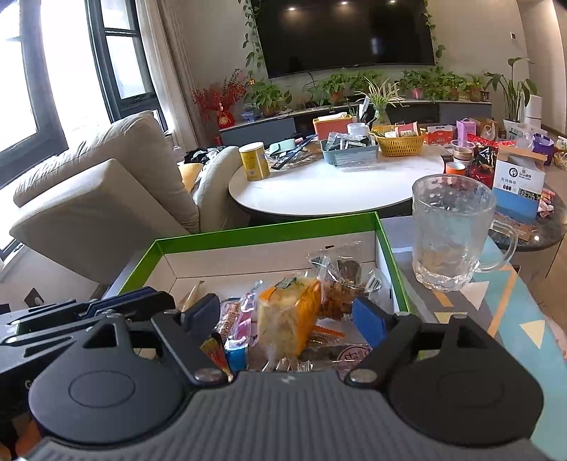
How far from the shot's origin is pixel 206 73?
201.9 centimetres

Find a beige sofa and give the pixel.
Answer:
[99,188]

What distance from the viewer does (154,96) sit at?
1848mm

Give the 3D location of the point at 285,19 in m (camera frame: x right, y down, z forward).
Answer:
(-0.008, -1.863, 1.704)

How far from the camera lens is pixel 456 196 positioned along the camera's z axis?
21.2 centimetres

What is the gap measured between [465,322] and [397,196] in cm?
56.7

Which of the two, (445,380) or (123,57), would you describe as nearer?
(445,380)

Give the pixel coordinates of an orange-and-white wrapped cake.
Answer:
(287, 317)

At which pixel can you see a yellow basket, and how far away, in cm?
[400, 142], 76.8 cm

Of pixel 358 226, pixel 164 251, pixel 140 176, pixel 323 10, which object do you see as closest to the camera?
pixel 358 226

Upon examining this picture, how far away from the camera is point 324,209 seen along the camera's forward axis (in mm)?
608

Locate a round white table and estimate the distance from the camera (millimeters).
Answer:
(319,188), 710 millimeters

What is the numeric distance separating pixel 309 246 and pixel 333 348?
0.425ft

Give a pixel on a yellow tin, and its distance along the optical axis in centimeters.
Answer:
(253,161), 84.0 centimeters

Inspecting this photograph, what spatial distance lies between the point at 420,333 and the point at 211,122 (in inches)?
98.86

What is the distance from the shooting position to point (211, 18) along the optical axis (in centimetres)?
170.8

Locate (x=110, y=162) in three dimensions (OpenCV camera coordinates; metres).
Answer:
(-0.336, -0.140, 0.408)

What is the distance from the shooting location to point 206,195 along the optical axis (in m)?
0.75

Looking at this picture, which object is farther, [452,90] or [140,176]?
[452,90]

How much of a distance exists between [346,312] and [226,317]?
0.11m

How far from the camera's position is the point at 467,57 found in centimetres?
164.9

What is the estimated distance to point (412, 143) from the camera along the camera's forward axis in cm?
76.1

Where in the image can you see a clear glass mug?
[452, 231]
